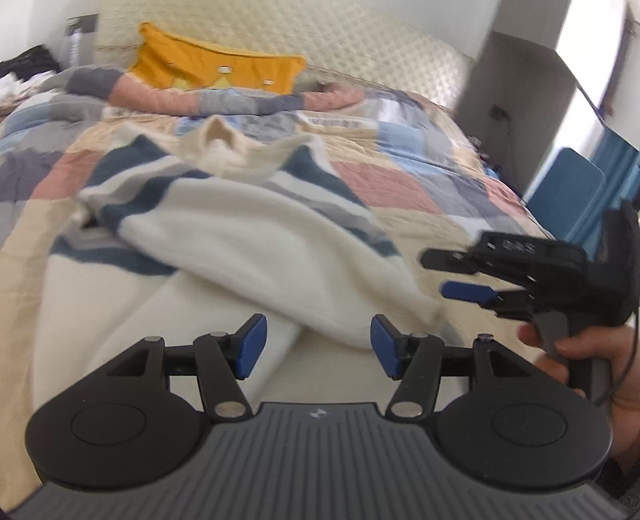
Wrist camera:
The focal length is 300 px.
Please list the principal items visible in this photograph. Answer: Bed, quilt, sweater, pillow, headboard, blue chair, grippers, hand
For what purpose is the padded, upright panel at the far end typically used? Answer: Supporting one's back in bed
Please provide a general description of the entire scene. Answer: A cream garment with blue and grey stripes lies partly folded on a bed covered by a multicoloured patchwork quilt. A yellow-orange pillow rests near the padded headboard, and a blue chair stands to the right. Black gripper jaws with blue tips occupy the foreground, while a hand holds a similar device at the right.
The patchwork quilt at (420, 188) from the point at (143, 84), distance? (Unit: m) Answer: 0.769
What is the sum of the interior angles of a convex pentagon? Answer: The interior angles of a convex pentagon sum to 540 degrees.
